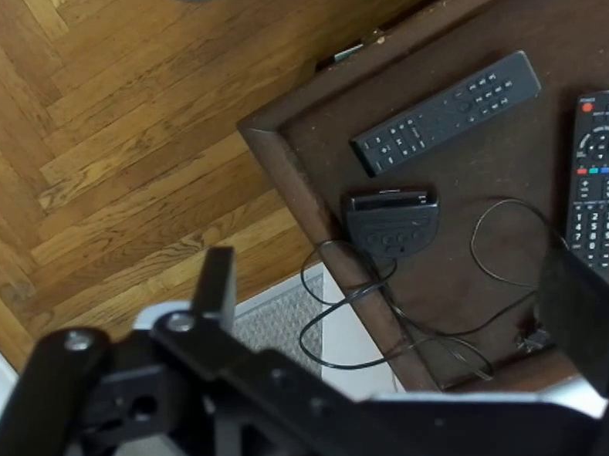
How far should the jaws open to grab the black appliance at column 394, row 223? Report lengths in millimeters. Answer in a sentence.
The real-world width of the black appliance at column 394, row 223 is close to 88 millimeters.

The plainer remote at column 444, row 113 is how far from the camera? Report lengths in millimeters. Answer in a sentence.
The distance from the camera to the plainer remote at column 444, row 113 is 539 millimeters.

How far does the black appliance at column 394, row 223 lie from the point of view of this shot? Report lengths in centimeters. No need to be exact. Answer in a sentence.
From the viewpoint of this photo, the black appliance at column 394, row 223 is 56 centimeters away.

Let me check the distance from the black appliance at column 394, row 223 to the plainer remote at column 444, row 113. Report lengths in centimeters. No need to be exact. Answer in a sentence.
As the crow flies, the black appliance at column 394, row 223 to the plainer remote at column 444, row 113 is 12 centimeters.

